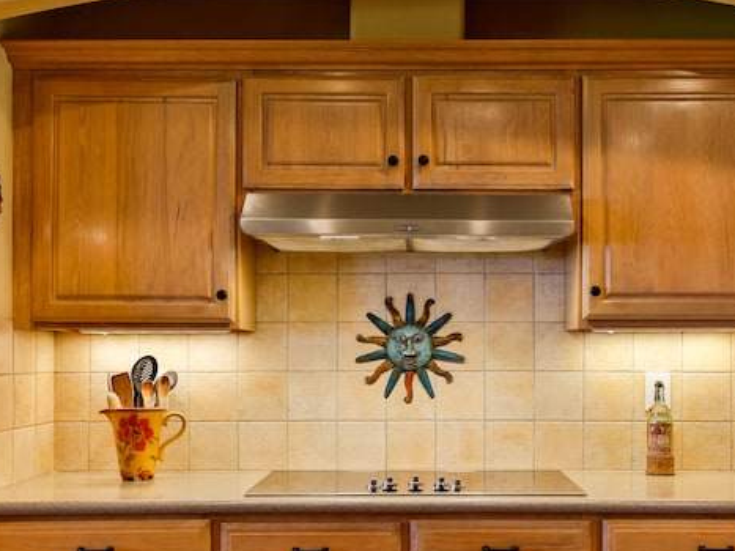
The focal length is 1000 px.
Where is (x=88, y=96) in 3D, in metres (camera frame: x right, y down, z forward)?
(-0.82, -0.53, 2.98)

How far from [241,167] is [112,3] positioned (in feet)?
2.80

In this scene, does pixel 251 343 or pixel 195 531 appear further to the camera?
pixel 251 343

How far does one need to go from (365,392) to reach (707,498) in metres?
1.12

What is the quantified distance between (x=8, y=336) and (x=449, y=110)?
1450 millimetres

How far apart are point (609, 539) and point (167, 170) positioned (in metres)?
1.62

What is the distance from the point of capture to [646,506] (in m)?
2.61

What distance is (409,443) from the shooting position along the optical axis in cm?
323

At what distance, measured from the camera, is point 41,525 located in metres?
2.67

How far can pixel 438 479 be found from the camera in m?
2.91

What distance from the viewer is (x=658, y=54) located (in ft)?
9.46

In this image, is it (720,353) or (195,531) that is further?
(720,353)

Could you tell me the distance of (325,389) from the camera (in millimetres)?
3252

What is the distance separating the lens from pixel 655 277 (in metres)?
2.88

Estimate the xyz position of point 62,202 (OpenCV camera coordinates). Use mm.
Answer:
(-897, -215, 2975)

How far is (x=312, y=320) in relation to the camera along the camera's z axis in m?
3.26

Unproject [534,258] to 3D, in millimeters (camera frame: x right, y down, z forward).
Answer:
(543, -54, 3234)

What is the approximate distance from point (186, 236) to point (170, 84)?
1.49ft

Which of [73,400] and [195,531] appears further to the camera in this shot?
[73,400]

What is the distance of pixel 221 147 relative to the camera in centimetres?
296

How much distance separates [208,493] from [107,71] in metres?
1.27
